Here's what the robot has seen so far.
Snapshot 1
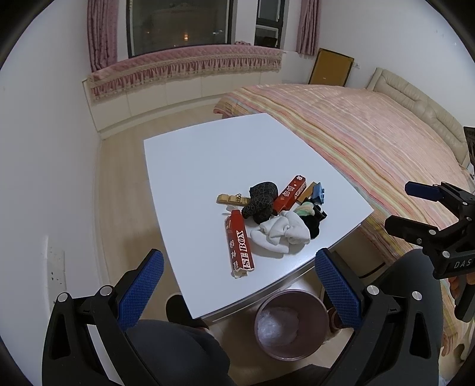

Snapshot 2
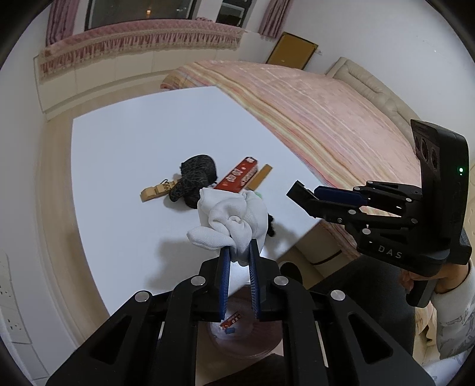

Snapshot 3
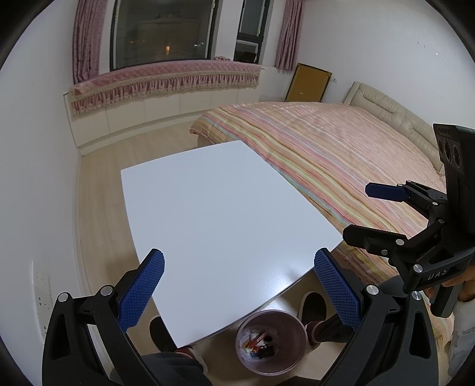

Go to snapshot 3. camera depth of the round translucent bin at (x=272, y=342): 51 centimetres
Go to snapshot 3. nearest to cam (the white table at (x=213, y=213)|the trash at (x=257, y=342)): the white table
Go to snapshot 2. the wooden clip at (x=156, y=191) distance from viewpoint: 19 centimetres
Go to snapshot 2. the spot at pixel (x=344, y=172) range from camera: 50 centimetres
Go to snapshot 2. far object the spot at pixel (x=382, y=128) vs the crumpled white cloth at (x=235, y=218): the spot at pixel (x=382, y=128)
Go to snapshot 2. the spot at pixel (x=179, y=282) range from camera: 15 centimetres
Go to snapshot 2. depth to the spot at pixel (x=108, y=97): 100 centimetres
